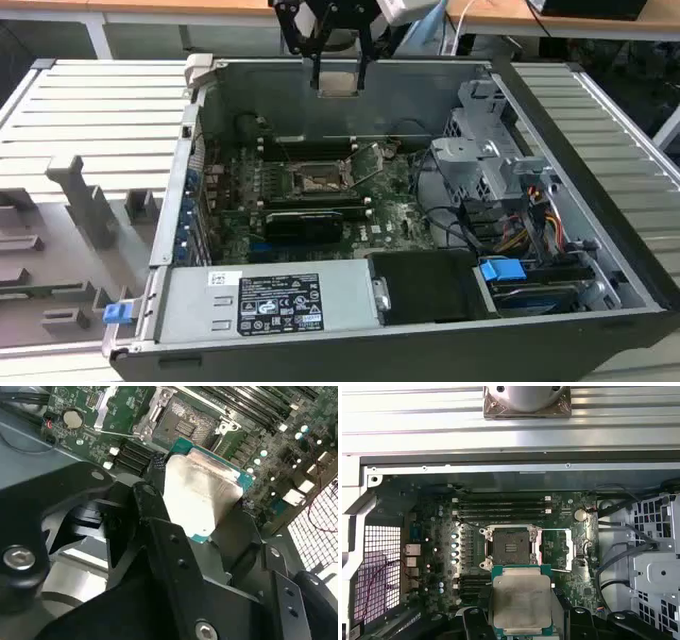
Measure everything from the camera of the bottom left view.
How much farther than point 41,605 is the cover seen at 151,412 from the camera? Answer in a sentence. Compared with point 41,605, the cover seen at 151,412 is farther from the lens by 9.4 in.
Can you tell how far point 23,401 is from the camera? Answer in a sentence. The distance between the camera and point 23,401 comes out to 12.5 in.
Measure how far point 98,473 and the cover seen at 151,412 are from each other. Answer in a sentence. The direct distance between point 98,473 and the cover seen at 151,412 works out to 8.5 in.
